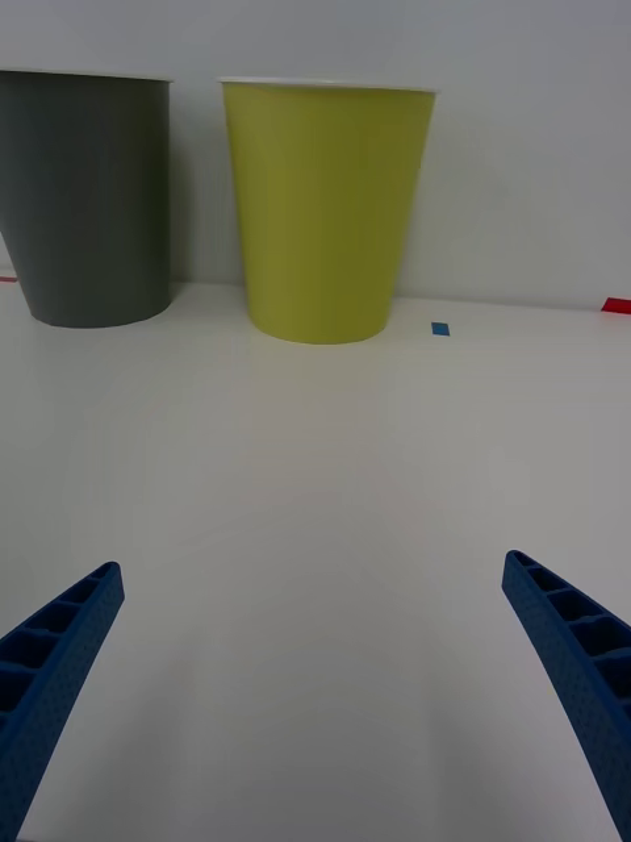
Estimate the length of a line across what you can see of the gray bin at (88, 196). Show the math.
True size ≈ 23.3 cm
Edges: (86, 75), (86, 328)
Size in the image = 328 - 75 = 253 px
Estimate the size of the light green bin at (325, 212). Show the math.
True size ≈ 23.0 cm
Edges: (316, 344), (329, 85)
Size in the image = sqrt((329 - 316)^2 + (344 - 85)^2) = 259 px
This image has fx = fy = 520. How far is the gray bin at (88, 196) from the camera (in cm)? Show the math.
Distance = focal length * true size / size in the image = 520 * 23.3 / 253 = 47.9 cm
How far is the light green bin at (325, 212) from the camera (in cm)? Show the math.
Distance = focal length * true size / size in the image = 520 * 23.0 / 259 = 46.2 cm
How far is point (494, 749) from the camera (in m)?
0.208
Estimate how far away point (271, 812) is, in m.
0.186
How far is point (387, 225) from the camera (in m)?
0.493
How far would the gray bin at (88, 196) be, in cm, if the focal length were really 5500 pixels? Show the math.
Distance = focal length * true size / size in the image = 5500 * 23.3 / 253 = 506.5 cm
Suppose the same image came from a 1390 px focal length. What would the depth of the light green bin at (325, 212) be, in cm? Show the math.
Distance = focal length * true size / size in the image = 1390 * 23.0 / 259 = 123.4 cm
